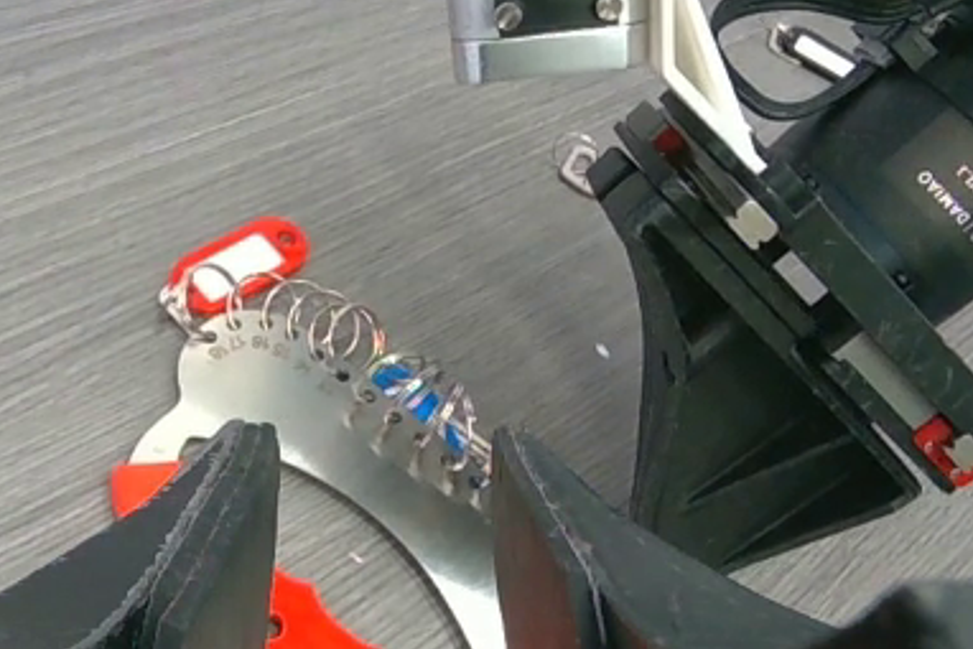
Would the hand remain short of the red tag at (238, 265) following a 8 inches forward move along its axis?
no
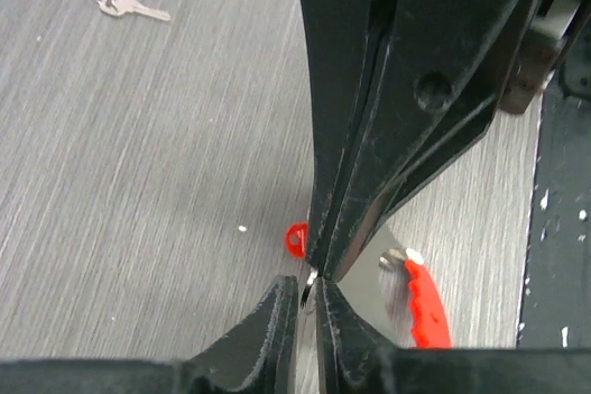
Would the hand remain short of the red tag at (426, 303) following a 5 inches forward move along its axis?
no
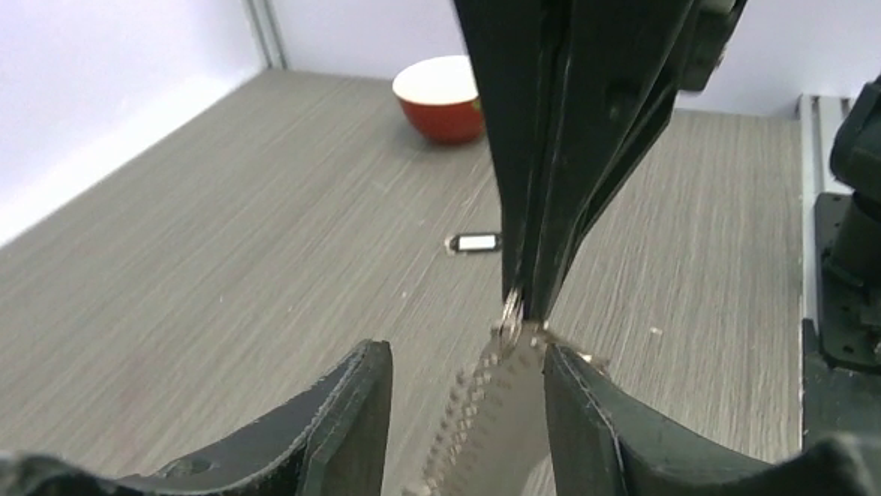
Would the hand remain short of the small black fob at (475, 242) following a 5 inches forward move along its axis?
yes
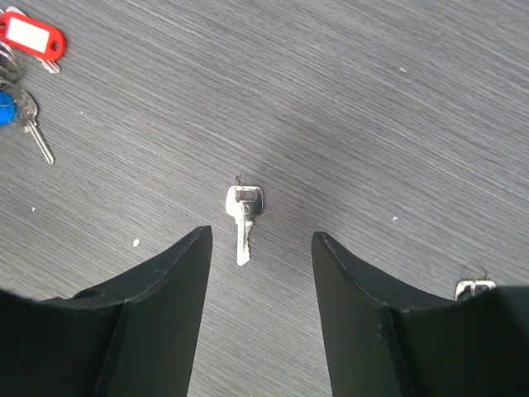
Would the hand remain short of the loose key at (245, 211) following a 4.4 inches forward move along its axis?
no
